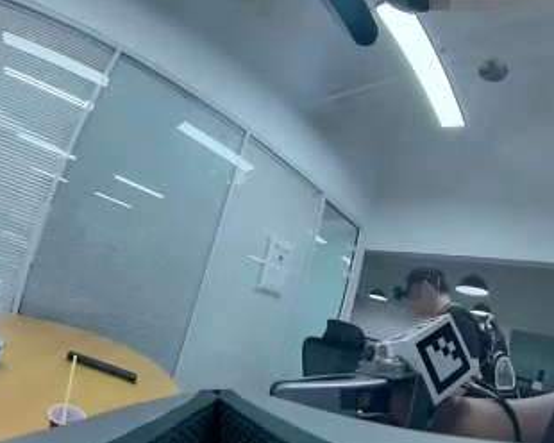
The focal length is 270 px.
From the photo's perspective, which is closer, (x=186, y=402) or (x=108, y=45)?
(x=186, y=402)

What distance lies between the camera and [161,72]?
159.9 centimetres

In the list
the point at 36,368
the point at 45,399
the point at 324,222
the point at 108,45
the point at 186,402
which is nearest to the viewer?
the point at 186,402

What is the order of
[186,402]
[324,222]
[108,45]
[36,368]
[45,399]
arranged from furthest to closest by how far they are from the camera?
[324,222]
[108,45]
[36,368]
[45,399]
[186,402]

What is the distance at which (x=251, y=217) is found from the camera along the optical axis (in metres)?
2.137

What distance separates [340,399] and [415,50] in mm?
2067

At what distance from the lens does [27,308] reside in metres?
0.967

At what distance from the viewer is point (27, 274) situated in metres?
0.983

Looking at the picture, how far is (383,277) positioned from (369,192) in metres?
1.265

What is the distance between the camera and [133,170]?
1455mm

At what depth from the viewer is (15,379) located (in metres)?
0.418

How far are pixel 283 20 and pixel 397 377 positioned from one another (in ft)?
8.803

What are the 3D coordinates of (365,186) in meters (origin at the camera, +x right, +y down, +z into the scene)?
(1.158, -0.462, 3.598)

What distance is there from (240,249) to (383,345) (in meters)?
1.820

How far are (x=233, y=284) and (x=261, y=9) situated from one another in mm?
2280

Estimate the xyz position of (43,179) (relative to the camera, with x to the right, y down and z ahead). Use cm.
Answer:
(-119.2, -26.3, 108.2)

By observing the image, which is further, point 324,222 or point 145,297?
point 324,222

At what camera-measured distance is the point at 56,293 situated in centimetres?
108.7

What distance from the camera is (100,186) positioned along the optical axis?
131.1cm

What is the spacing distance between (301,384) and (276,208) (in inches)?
84.61

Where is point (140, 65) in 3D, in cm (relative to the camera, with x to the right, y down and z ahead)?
(-82.9, -105.2, 150.5)

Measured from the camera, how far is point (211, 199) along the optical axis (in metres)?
1.864

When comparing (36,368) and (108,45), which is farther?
(108,45)
